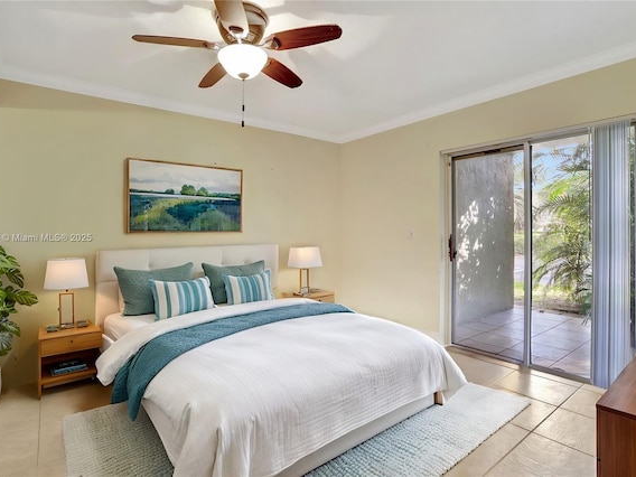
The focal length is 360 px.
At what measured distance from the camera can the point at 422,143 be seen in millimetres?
4102

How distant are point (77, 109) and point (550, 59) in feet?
13.0

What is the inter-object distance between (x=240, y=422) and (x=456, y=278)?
3107 mm

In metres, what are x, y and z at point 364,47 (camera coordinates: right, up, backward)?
(0.33, 1.37, -2.62)

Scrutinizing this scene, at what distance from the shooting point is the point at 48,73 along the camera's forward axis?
294 cm

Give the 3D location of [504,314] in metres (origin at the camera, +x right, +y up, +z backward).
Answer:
(1.86, -0.76, -3.70)

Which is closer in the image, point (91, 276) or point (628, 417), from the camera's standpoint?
point (628, 417)

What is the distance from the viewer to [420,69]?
3011mm

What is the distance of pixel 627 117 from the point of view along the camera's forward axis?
9.04ft

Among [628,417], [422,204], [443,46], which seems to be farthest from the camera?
[422,204]

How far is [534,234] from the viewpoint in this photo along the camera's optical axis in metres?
3.40

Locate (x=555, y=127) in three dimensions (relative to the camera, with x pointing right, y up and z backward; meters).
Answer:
(2.00, 0.94, -3.12)

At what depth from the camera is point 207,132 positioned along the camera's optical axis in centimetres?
391

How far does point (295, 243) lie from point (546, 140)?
2864 millimetres

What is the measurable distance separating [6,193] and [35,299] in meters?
0.91

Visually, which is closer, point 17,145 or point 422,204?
point 17,145

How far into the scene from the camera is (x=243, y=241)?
4205 mm

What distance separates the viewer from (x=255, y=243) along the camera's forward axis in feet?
14.1

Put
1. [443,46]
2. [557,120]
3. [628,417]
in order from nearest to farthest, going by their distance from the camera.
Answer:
[628,417] < [443,46] < [557,120]

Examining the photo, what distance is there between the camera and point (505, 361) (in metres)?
3.57

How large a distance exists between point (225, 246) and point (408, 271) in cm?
211

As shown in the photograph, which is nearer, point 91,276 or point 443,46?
point 443,46

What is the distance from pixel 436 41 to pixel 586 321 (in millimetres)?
2565
